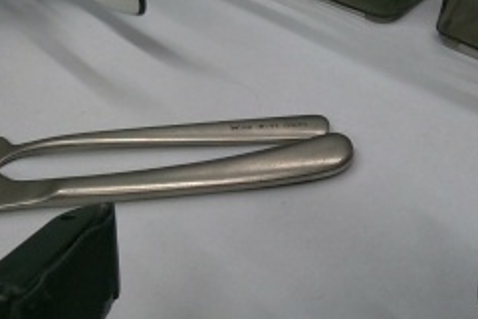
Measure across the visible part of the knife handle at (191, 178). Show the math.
True size ≈ 11.2 cm
Endpoints: (42, 203), (351, 152)
Size in the image = √((351 − 42)² + (203 − 152)²) = 313 px
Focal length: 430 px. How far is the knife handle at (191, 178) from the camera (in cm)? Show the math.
Distance from the camera = focal length × true size / size in the image = 430 × 11.2 / 313 = 15.4 cm
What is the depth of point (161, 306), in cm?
12.9
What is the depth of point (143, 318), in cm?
12.7
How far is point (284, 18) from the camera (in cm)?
21.8
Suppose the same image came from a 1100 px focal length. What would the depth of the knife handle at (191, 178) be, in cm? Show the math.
Distance from the camera = focal length × true size / size in the image = 1100 × 11.2 / 313 = 39.4 cm
